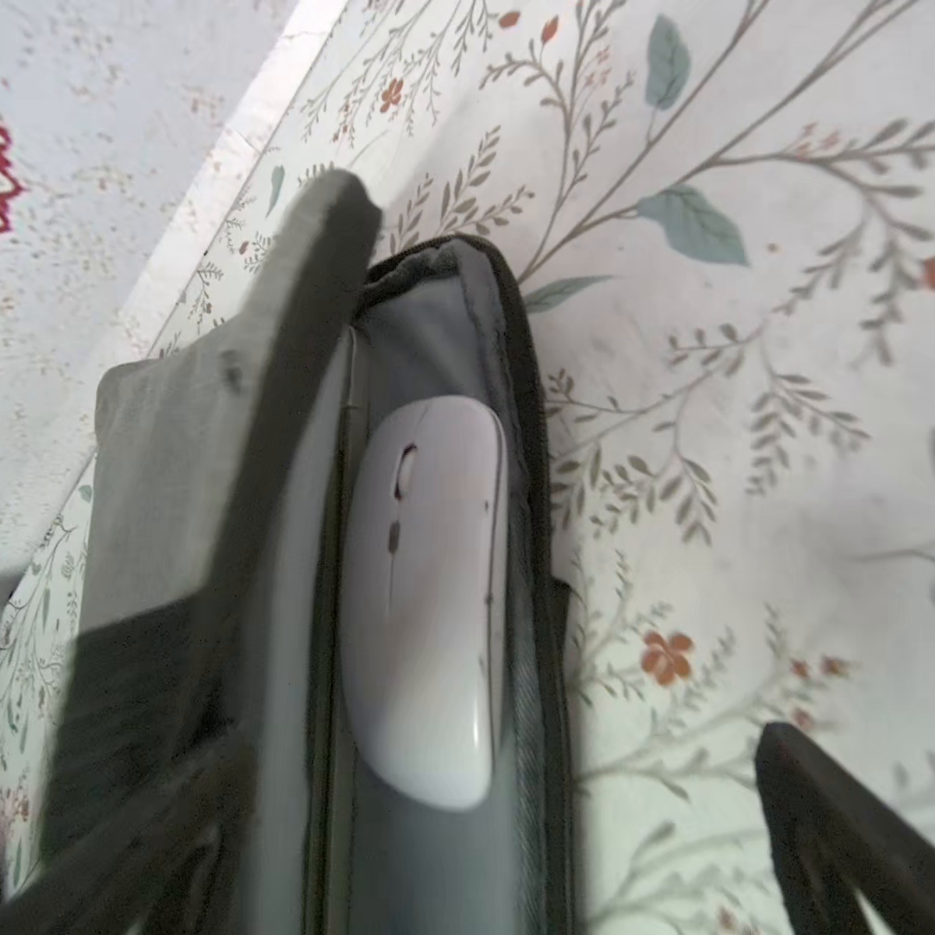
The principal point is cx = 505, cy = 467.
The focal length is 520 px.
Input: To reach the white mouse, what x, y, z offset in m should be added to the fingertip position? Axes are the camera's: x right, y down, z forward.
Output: (-0.024, -0.036, 0.060)
